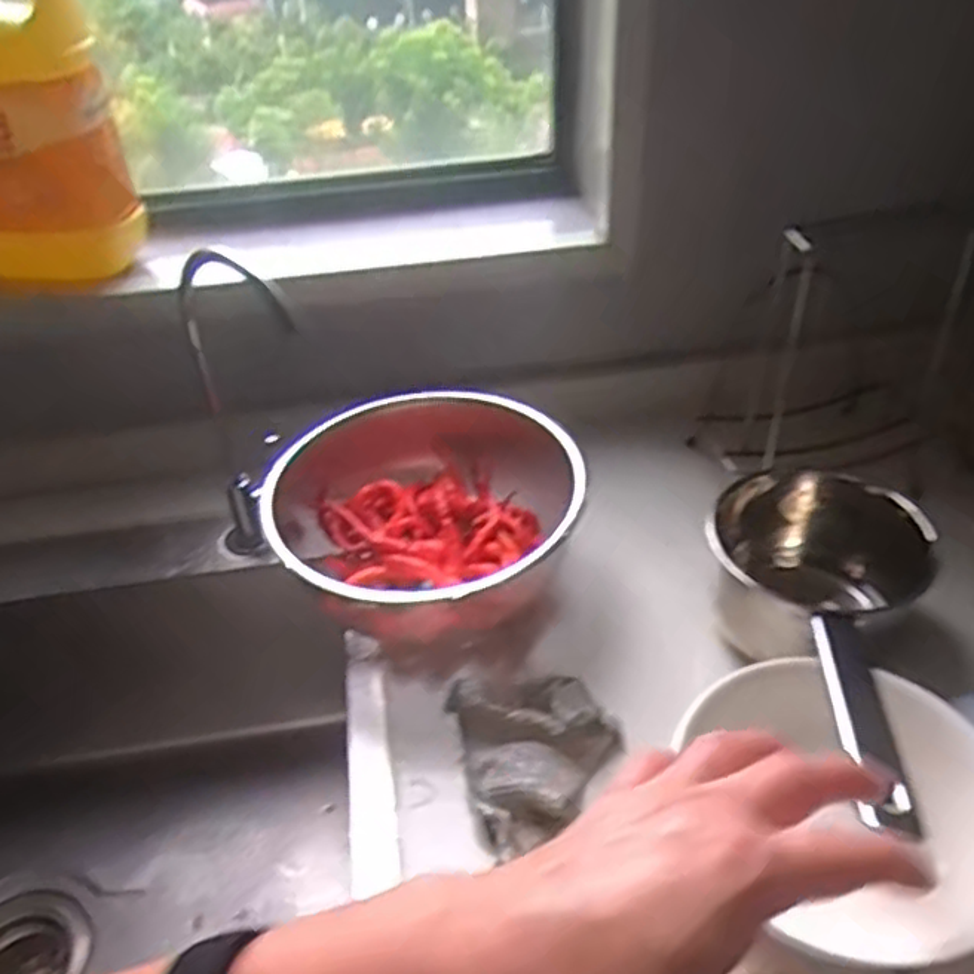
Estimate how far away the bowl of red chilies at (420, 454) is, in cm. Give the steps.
Endpoints: (257, 499), (587, 499)
Real span ~ 22.5 cm
Apparent span = 587 - 257 = 330 px
Focal length ~ 890 px
Depth = focal length * real span / apparent span = 890 * 22.5 / 330 = 60.7 cm
